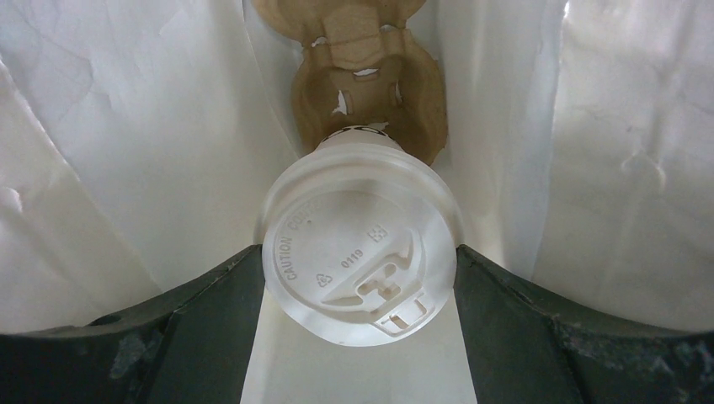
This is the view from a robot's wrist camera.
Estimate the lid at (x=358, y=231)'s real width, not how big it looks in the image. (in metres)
0.080
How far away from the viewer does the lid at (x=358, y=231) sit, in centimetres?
13.4
